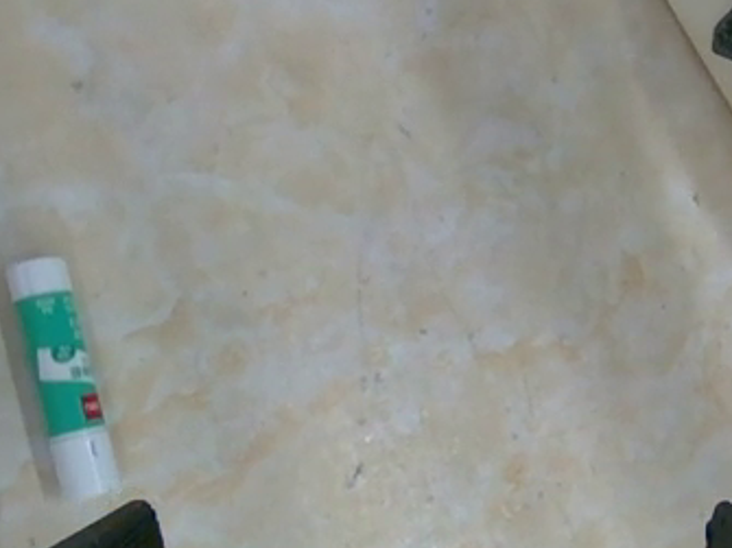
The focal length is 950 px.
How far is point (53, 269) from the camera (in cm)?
31.7
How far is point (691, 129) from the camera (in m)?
0.47
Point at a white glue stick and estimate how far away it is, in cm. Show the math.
Pixel: (36, 276)
Edge pixels: (32, 258), (93, 495)
Apparent size = √((93 − 32)² + (495 − 258)²) = 245 px
Physical size ≈ 8.2 cm
Distance = focal length × physical size / apparent size = 950 × 8.2 / 245 = 31.8 cm
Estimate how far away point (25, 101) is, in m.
0.33
